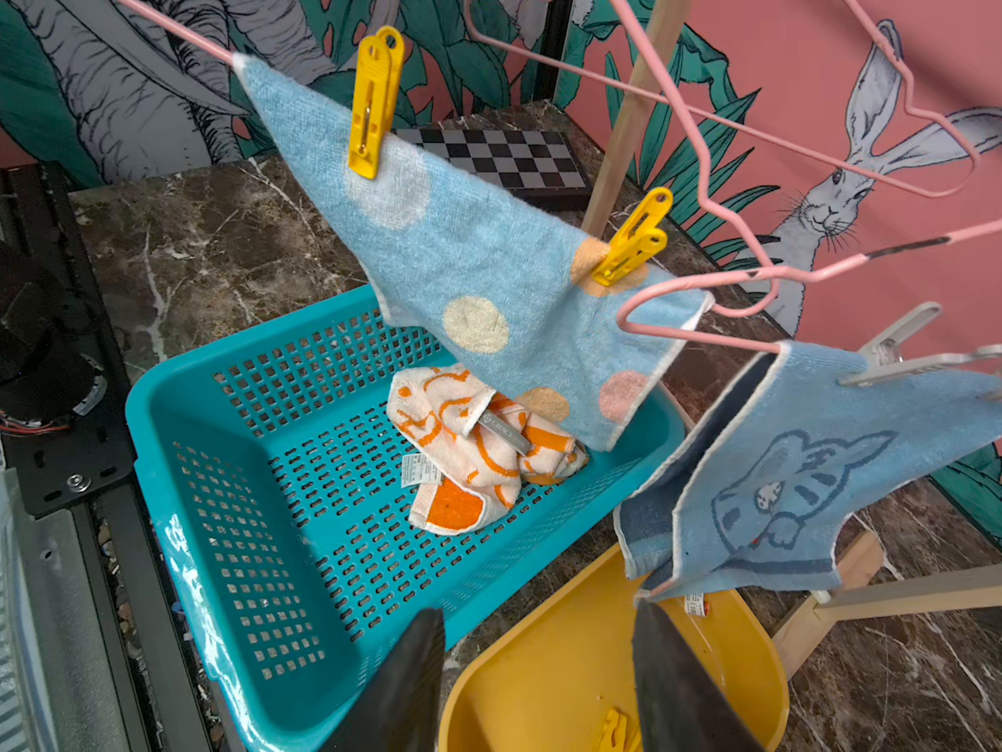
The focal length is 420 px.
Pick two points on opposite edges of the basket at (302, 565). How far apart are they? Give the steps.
Physical size ≈ 26.1 cm
Edges: (267, 322), (488, 613)
Size in the image = sqrt((488 - 267)^2 + (613 - 322)^2) = 365 px
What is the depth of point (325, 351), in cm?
36.6
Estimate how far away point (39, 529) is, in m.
0.322
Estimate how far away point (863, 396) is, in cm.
26.4
